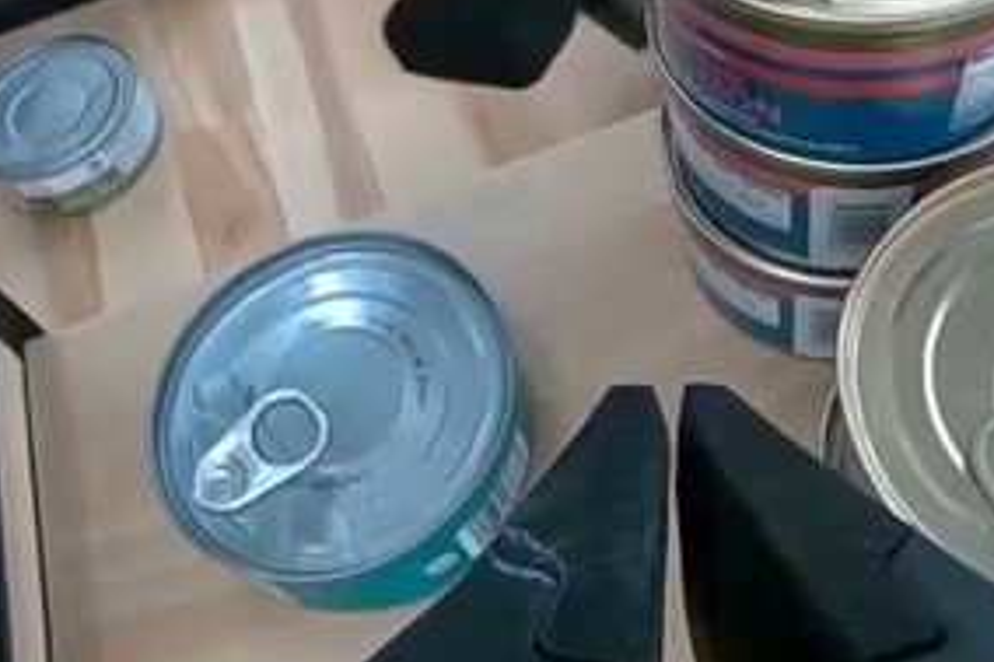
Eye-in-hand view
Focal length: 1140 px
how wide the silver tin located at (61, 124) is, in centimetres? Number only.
8.3
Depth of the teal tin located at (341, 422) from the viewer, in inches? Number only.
10.1
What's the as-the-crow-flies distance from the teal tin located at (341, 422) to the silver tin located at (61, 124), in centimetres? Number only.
33.8
